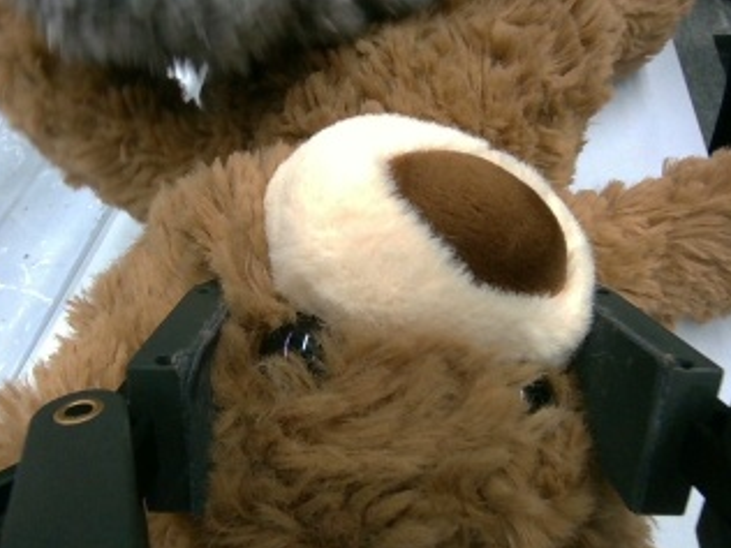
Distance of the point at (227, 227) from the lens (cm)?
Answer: I'd estimate 8.9 centimetres.
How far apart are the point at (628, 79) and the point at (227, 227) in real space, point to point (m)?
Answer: About 0.241 metres apart.
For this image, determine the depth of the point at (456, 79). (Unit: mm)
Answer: Estimated at 127 millimetres.
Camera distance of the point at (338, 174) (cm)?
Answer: 8.1 centimetres, roughly.
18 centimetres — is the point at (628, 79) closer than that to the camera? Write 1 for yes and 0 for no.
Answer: 0
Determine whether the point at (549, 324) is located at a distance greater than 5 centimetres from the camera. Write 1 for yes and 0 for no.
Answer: 1
